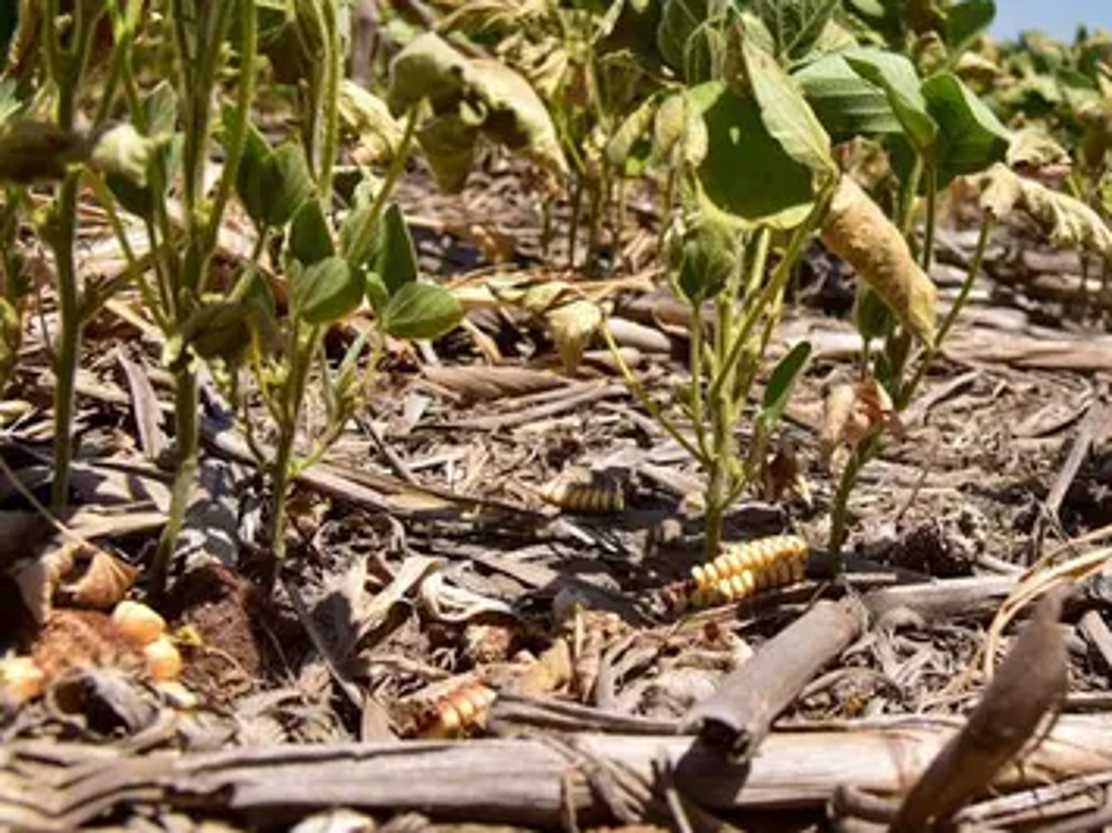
Prompt: Test: the small twig at (775, 677) width greater than 3 centimeters?
Response: No.

Prompt: how big is the dried corn cob at (747, 571) lengthwise
(Unit: centimeters)
Response: 4.5

Prompt: Okay, the dried corn cob at (747, 571) versus the plant stem at (214, 205): which one's closer to the camera?
Response: plant stem

